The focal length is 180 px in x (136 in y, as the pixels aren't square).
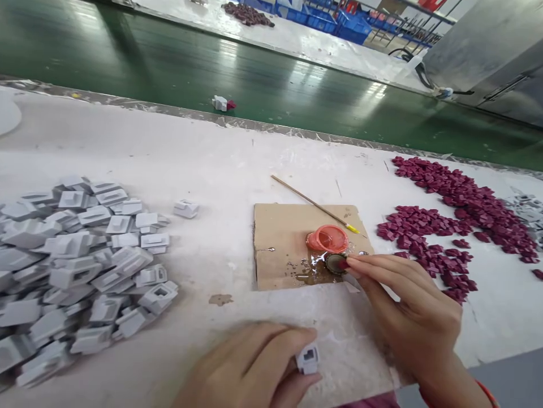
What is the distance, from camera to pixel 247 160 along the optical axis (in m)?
0.253

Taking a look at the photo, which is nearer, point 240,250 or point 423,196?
point 240,250

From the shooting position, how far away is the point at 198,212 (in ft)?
0.639

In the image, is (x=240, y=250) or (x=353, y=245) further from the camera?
(x=353, y=245)

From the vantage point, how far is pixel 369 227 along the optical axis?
0.819 ft

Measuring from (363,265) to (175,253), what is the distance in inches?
7.17

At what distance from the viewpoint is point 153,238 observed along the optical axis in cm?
15.3

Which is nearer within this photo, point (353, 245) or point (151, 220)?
point (151, 220)

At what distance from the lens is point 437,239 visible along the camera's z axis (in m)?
0.280

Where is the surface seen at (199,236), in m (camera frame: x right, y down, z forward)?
(-0.076, 0.045, 0.185)

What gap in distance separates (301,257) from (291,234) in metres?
0.034

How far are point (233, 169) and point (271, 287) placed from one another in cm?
18.9

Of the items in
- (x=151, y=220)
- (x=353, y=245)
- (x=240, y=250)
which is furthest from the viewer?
(x=353, y=245)

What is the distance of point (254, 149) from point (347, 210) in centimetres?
17.9

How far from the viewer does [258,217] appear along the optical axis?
0.209 m

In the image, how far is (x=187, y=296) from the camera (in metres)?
0.157

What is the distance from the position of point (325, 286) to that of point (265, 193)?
15.8 centimetres

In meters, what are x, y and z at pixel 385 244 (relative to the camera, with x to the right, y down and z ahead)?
(0.159, 0.074, 0.245)

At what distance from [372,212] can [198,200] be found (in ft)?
0.805

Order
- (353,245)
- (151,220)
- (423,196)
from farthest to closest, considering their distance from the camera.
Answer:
1. (423,196)
2. (353,245)
3. (151,220)

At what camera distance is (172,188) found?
0.201 metres

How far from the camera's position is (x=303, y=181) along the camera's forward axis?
0.262 metres

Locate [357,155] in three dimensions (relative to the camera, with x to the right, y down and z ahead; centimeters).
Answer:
(15.9, -11.9, 32.6)
